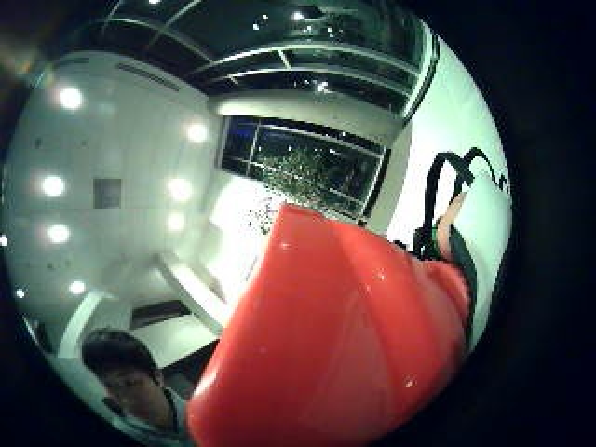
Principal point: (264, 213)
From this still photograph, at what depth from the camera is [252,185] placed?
3.344m

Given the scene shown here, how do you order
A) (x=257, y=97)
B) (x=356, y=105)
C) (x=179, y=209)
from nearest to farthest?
(x=356, y=105), (x=257, y=97), (x=179, y=209)

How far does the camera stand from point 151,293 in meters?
3.383

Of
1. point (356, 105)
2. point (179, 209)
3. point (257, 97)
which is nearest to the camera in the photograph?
point (356, 105)

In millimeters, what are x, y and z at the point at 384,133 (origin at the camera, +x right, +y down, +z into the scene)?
(1740, -1172, 1503)

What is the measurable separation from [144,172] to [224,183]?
6.495ft

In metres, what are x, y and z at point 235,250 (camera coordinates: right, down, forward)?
(-0.765, 0.983, 3.741)

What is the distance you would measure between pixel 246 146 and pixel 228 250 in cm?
295.5

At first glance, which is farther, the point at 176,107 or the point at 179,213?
the point at 179,213

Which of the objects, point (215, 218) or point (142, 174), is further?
point (215, 218)

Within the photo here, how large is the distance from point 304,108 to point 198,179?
3.025m

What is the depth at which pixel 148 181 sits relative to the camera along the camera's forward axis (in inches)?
96.82

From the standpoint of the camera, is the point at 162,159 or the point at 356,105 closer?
the point at 356,105

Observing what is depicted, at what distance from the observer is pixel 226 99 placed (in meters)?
2.402

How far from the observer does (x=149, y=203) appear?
268.0 cm

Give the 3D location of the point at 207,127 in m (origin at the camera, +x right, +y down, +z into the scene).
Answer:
(-1.403, -2.144, 3.089)

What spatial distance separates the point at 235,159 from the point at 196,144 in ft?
3.888

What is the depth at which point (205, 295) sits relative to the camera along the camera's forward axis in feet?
9.322

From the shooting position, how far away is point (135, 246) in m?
2.627

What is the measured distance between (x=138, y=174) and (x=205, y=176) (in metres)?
1.791

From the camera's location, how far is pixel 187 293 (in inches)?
107.25

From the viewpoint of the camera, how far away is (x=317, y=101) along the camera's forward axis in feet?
5.764

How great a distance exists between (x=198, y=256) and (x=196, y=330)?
8.144 ft
